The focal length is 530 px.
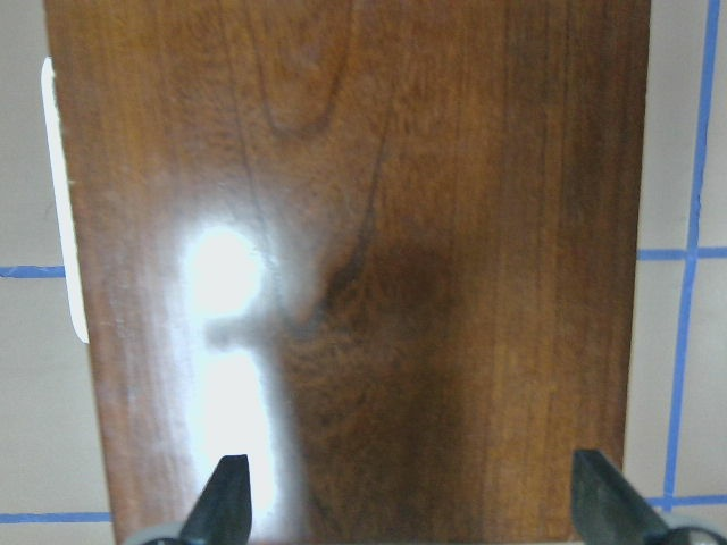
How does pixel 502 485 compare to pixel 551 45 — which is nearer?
pixel 551 45

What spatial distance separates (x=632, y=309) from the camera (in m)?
0.24

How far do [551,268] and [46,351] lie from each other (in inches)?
17.67

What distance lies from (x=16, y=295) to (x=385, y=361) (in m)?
0.39

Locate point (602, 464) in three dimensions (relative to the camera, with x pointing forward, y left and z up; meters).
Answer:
(0.129, -0.056, -0.047)

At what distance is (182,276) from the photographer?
241 millimetres

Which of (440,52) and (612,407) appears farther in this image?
(612,407)

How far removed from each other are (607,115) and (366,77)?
0.342ft

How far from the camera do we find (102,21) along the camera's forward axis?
0.22 meters

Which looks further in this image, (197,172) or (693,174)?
(693,174)

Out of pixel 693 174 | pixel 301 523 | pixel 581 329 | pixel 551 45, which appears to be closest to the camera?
pixel 551 45

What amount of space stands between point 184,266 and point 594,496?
187 mm

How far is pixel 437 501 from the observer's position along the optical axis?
263 mm

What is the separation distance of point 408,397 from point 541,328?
7.0 cm

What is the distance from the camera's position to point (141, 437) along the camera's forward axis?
256mm

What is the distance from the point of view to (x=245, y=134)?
23.0cm

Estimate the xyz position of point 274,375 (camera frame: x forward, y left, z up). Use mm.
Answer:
(250, 46, -49)

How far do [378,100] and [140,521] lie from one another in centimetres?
23.5

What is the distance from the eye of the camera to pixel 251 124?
23.0cm

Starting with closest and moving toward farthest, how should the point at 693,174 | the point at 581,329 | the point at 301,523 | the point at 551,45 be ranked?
the point at 551,45 → the point at 581,329 → the point at 301,523 → the point at 693,174

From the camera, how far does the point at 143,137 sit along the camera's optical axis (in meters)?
0.23

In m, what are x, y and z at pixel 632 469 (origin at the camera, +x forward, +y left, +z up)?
(0.529, -0.259, -0.198)

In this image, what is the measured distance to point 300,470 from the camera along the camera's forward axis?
259 mm
